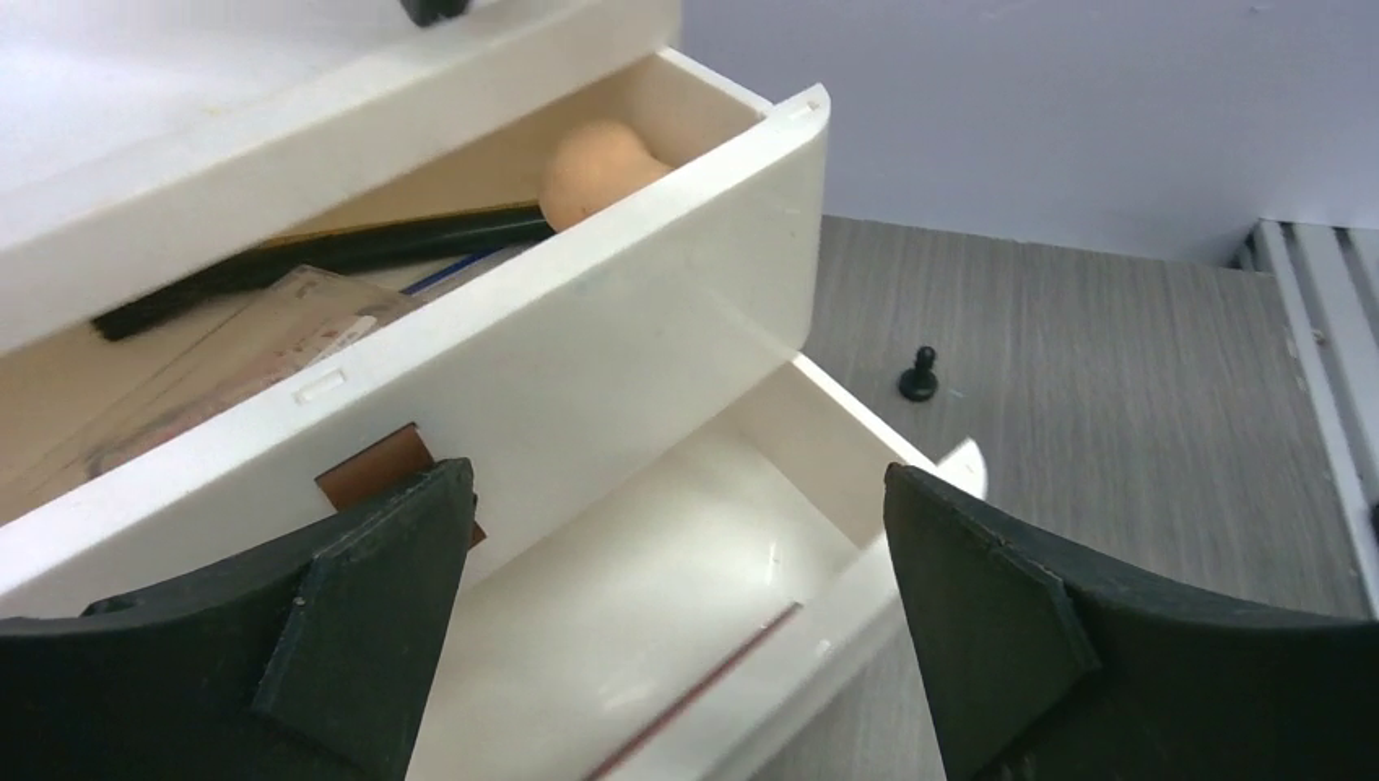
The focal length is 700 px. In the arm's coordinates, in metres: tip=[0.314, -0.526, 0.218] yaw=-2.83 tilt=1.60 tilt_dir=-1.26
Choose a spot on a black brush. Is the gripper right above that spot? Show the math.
Black brush: at (371, 248)
Going straight down, the gripper lands at: (715, 673)
Offset right in the picture: about -0.093 m
Offset up in the picture: about 0.088 m
Picture right, in the arm's axes = (cos(yaw), sin(yaw)) = (cos(-2.83), sin(-2.83)) = (-0.952, -0.307)
Picture up, in the arm's axes = (-sin(yaw), cos(yaw)) = (0.307, -0.952)
Move = offset right * picture right + offset up * picture up = -0.093 * (-0.952, -0.307) + 0.088 * (0.307, -0.952) = (0.116, -0.055) m
New position = tip + move = (0.314, -0.526) + (0.116, -0.055) = (0.430, -0.581) m
Distance to move = sqrt(0.116^2 + (-0.055)^2) = 0.128 m
Lined up (within 0.02 m)? 0.128 >= 0.02, so no
